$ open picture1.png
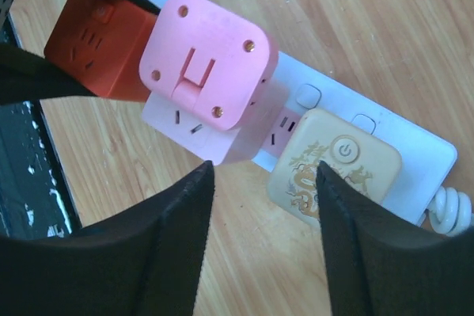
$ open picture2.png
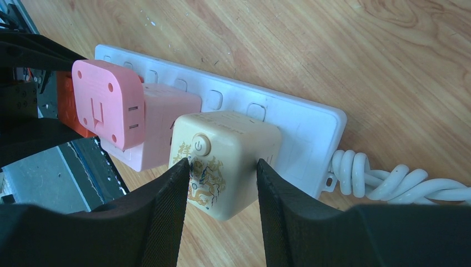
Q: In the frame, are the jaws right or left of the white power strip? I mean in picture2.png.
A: Left.
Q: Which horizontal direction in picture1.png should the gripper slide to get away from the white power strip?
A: Left.
